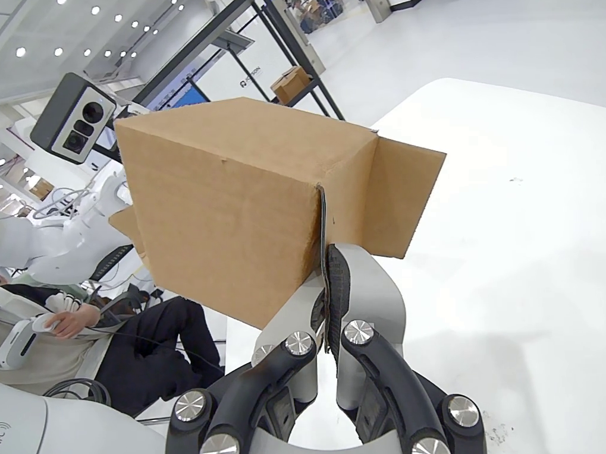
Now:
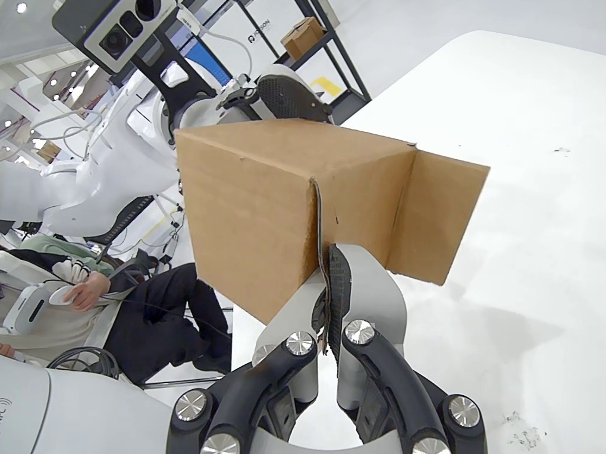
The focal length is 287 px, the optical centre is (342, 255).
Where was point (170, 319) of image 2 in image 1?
[161, 352]
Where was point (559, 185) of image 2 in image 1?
[516, 206]
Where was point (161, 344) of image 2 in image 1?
[152, 378]
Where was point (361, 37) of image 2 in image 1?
[346, 81]
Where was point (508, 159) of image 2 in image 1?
[472, 185]
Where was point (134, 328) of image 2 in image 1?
[124, 363]
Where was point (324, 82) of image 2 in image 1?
hidden
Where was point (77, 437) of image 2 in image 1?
out of view
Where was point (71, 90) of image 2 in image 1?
hidden
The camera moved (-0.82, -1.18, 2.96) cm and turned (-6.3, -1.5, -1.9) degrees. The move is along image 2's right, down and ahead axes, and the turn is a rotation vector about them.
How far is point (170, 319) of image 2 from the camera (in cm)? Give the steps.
Same point in image 1: (161, 352)
Lens distortion: small
With the camera's turn undone = (161, 352) rotated by (6.3, 1.5, 1.9) degrees = (174, 311)
Parallax in y = 311 - 319 = -8 px, too small to triangulate
Depth: about 93.7 cm
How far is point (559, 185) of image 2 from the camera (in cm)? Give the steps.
Same point in image 1: (516, 206)
Lens distortion: too large to triangulate
Depth: about 25.9 cm
